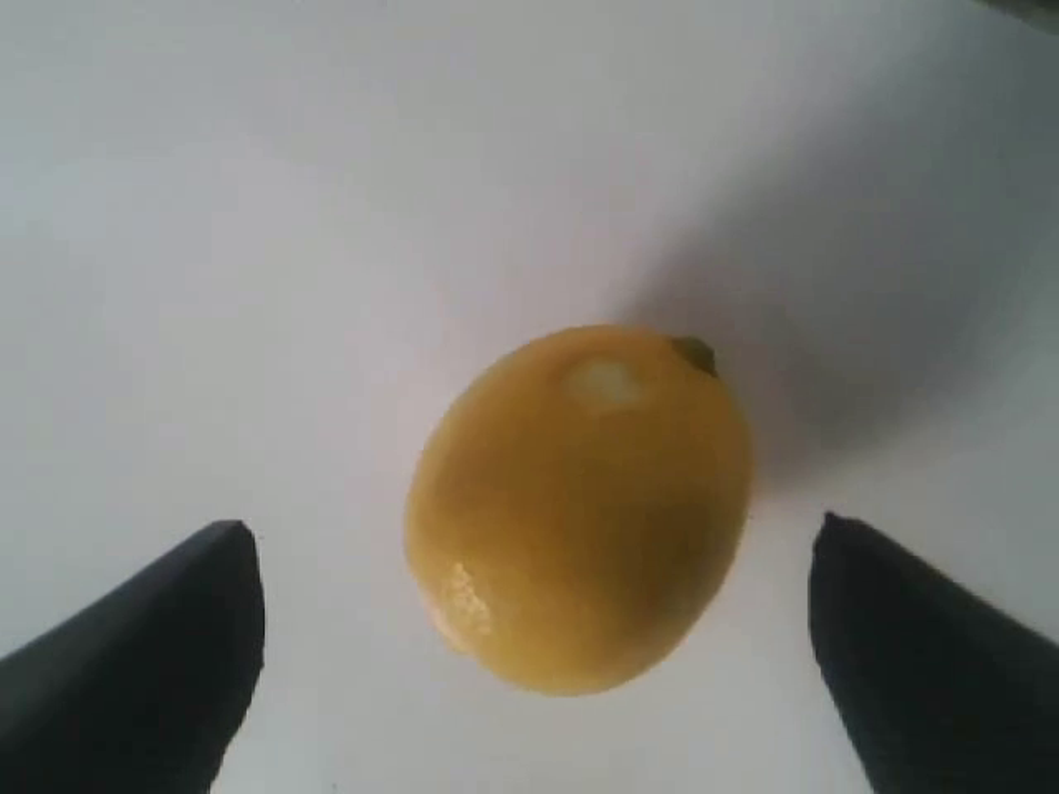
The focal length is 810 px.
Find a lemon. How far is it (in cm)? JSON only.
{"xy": [579, 497], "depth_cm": 12.1}
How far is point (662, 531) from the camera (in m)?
0.122
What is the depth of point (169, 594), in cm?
9.4
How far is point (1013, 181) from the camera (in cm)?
14.8
